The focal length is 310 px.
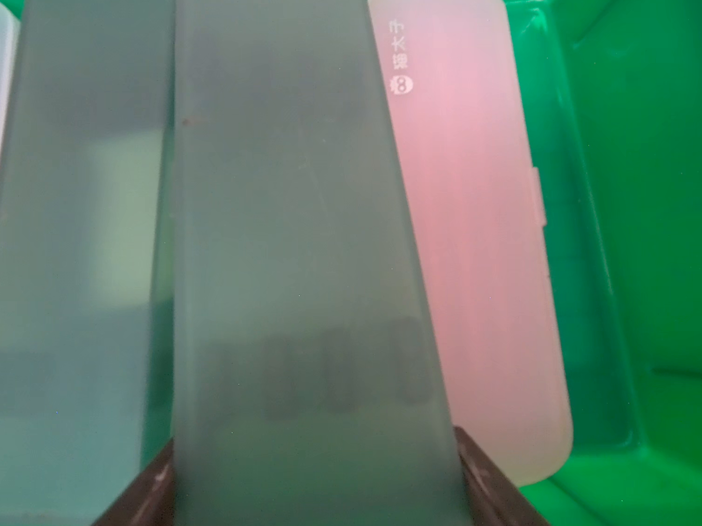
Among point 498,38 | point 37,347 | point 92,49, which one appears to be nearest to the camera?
point 37,347

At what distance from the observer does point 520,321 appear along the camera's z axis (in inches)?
5.38

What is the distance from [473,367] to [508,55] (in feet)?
0.468

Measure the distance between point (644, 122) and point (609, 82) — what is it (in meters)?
0.027

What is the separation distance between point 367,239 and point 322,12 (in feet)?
0.296

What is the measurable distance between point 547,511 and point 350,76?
164 millimetres

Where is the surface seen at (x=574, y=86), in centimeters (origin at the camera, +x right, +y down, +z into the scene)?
(11.4, -8.4, 17.0)

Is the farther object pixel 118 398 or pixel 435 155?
pixel 435 155

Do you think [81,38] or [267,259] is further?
[81,38]

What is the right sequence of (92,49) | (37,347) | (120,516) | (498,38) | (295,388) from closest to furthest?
(120,516), (295,388), (37,347), (92,49), (498,38)

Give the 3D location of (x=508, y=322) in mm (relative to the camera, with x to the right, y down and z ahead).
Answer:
(66, 24, 136)

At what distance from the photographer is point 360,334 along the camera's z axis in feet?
0.308

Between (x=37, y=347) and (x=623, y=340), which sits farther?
(x=623, y=340)

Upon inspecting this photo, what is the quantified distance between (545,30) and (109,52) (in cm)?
21.8

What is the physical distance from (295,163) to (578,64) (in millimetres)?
160

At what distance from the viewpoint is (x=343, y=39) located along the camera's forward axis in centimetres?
12.2

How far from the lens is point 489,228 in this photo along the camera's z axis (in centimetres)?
14.5

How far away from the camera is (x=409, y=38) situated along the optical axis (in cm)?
15.9

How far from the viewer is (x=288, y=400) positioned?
0.087 meters

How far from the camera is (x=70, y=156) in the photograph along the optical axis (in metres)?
0.122

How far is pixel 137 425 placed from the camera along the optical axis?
0.104 metres

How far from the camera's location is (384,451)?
8.6 cm

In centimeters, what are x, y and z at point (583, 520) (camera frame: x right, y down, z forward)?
(7.9, 8.2, 11.1)
